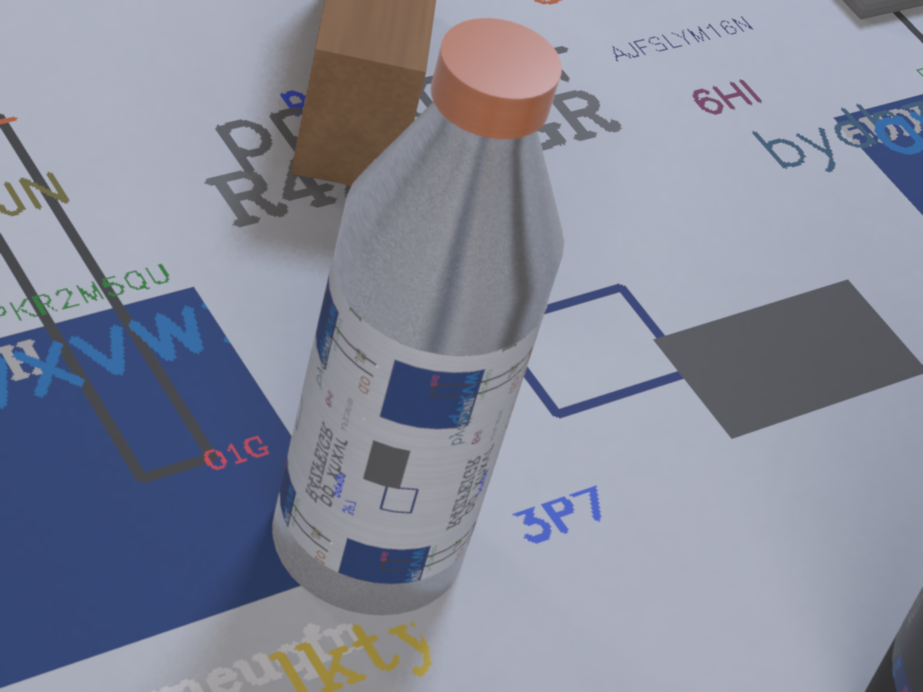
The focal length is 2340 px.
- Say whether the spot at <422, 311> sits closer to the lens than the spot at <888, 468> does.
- Yes
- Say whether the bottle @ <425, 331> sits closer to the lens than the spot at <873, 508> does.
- Yes
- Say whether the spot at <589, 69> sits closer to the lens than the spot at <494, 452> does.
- No
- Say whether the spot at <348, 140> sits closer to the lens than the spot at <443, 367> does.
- No
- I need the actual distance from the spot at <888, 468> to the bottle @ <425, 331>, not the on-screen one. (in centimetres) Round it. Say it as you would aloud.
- Twenty-three centimetres
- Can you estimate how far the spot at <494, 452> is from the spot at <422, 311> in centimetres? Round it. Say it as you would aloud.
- Seven centimetres
